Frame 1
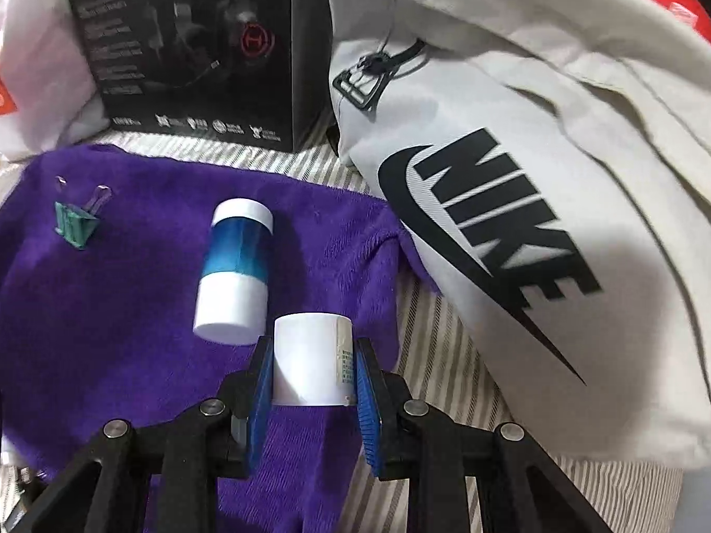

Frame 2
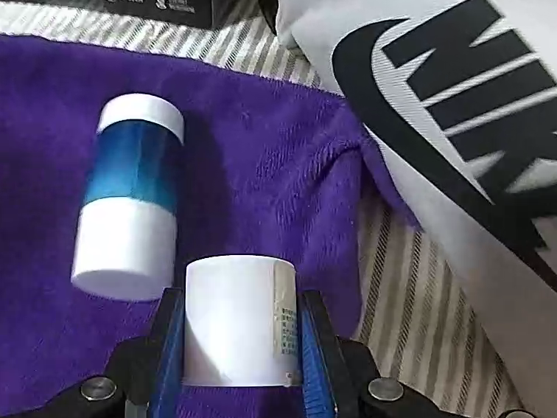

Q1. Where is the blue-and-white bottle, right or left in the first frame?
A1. left

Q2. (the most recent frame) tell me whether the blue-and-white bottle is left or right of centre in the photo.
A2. left

